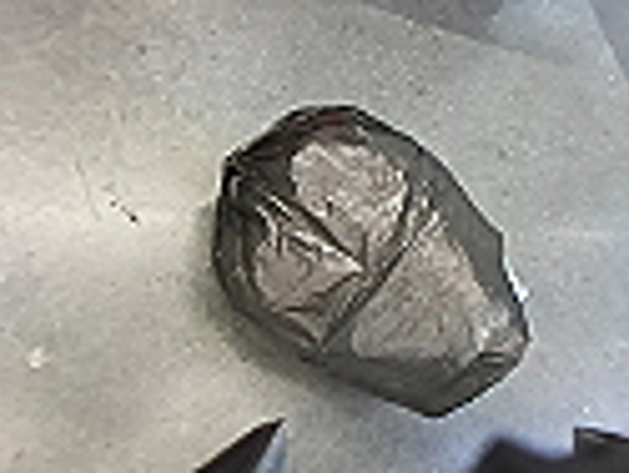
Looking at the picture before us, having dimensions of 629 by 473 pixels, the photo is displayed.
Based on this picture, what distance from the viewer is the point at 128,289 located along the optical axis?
55.3 centimetres

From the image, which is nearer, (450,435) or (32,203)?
(32,203)

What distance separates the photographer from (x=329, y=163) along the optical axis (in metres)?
0.445

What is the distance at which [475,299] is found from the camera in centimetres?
45.2

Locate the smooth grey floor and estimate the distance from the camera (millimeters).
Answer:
[67,339], 516 millimeters

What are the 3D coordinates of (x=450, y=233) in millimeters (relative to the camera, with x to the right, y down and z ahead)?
(142, -3, 466)

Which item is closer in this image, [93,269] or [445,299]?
[445,299]

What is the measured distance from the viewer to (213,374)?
1.835ft

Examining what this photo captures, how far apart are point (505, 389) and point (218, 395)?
1.539 feet

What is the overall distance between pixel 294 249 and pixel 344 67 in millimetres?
460

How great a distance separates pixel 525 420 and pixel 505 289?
0.389 metres

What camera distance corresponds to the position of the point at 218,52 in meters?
0.689

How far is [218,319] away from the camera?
0.579m

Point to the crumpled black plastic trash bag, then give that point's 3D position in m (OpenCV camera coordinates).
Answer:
(369,259), at (0.055, 0.022, 0.445)

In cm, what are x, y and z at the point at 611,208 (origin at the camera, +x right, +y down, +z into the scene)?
(68.8, -6.4, 100.5)

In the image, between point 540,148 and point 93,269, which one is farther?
point 540,148

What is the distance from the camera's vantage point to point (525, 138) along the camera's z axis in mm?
945

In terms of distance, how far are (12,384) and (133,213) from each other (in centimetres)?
21.7

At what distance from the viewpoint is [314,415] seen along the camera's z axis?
0.588 m
